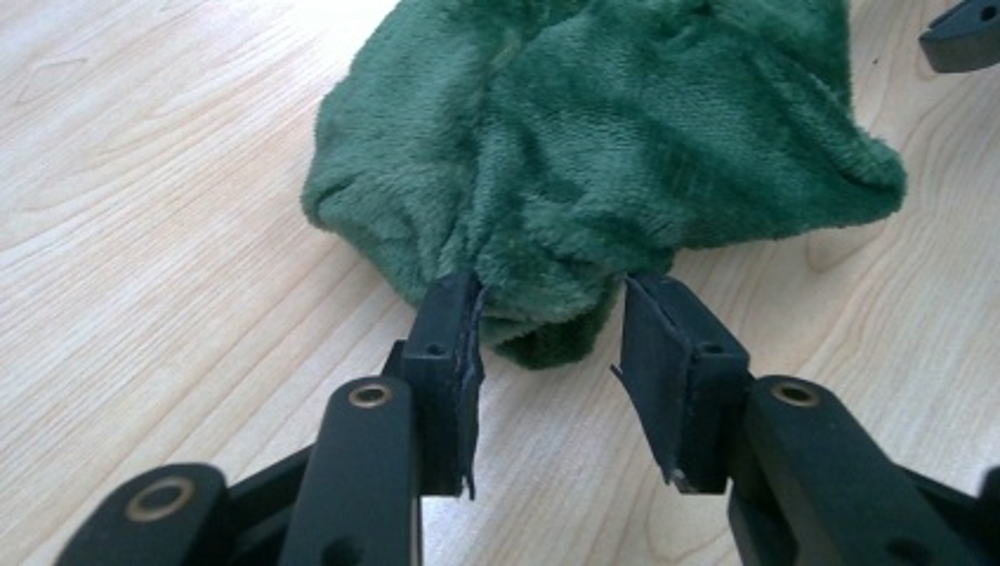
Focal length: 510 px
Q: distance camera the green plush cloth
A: 12.1 centimetres
